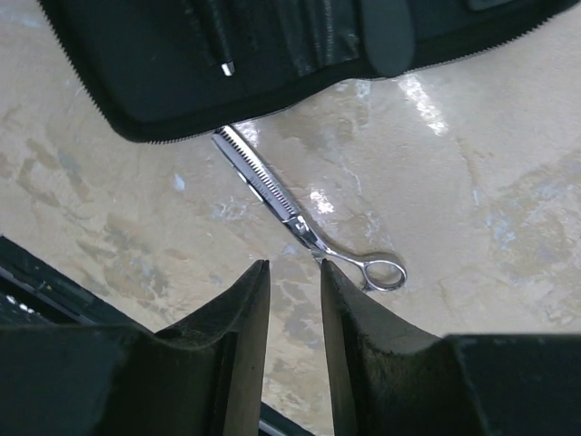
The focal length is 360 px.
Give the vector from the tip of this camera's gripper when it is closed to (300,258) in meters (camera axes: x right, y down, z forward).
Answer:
(0.003, 0.004, 0.076)

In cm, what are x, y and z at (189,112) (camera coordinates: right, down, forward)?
(-5.2, -5.3, 17.0)

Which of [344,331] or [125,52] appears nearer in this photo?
[344,331]

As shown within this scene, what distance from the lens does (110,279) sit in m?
0.234

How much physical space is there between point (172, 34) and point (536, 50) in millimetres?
167

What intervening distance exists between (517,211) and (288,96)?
14.8cm

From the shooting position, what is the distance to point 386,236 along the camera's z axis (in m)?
0.216

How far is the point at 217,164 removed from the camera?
0.194m

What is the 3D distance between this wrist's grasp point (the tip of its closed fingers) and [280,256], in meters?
0.076

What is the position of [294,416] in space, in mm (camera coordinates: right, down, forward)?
(-3, 168, 310)

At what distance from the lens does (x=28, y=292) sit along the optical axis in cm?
24.3

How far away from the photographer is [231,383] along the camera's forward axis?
63 mm

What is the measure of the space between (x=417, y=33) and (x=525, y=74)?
0.064 m

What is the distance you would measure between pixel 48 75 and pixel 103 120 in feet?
0.099

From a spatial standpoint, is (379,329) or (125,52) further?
(125,52)

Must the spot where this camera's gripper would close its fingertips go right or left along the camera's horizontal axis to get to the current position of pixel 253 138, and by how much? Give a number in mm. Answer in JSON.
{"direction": "left", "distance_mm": 22}

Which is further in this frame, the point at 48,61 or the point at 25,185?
the point at 25,185

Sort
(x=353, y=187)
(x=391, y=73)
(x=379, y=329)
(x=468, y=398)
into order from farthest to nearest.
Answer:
(x=353, y=187) > (x=391, y=73) > (x=379, y=329) > (x=468, y=398)

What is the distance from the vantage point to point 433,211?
207 mm

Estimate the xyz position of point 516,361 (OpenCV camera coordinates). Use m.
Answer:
(0.020, 0.012, 0.032)

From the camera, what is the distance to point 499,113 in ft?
0.587

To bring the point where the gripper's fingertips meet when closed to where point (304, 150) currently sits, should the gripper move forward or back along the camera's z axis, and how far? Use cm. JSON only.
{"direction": "forward", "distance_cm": 4.0}

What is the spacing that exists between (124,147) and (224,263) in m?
0.089

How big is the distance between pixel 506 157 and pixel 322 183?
9.9cm

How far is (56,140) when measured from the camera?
187 mm

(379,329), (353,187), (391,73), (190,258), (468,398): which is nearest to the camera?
(468,398)

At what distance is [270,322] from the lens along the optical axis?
25.3 centimetres
